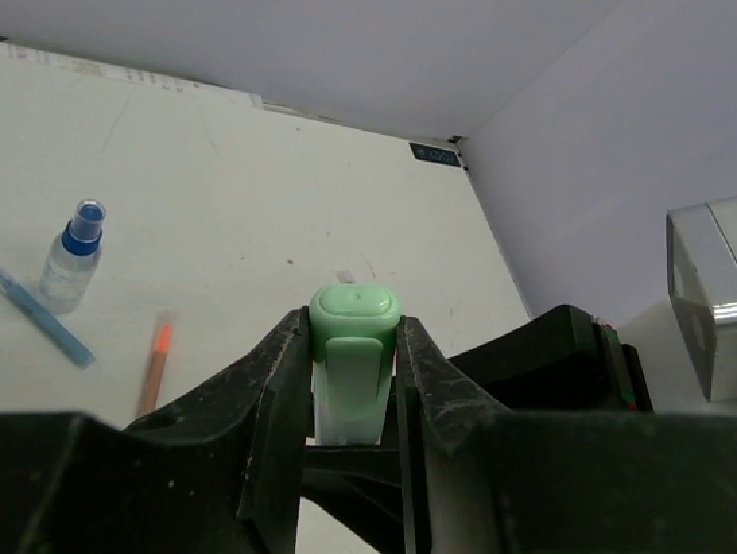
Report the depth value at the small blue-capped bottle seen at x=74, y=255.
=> 35.6cm.
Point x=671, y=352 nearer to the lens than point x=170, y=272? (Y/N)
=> Y.
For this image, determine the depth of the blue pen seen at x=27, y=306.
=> 40.1cm.
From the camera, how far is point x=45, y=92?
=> 49.9cm.
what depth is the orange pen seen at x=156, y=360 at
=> 44.0cm.
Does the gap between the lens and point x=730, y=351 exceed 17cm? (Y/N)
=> N.
